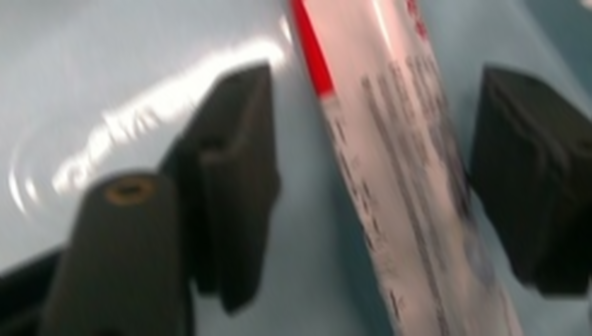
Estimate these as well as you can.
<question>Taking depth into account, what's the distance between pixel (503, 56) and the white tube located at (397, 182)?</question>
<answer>approx. 41 millimetres</answer>
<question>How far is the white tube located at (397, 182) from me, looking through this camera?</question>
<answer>approx. 90 millimetres</answer>
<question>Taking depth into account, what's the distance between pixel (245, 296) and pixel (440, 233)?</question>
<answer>approx. 34 millimetres</answer>
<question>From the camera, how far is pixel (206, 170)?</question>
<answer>approx. 70 millimetres</answer>
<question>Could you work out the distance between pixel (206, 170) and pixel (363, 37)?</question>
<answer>approx. 37 millimetres</answer>
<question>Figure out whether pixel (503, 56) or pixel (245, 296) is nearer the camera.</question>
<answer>pixel (245, 296)</answer>
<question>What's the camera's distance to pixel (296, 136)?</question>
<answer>approx. 108 millimetres</answer>
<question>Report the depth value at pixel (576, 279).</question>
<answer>approx. 75 millimetres</answer>
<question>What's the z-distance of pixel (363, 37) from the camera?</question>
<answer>approx. 88 millimetres</answer>
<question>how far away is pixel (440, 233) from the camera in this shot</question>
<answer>approx. 87 millimetres</answer>
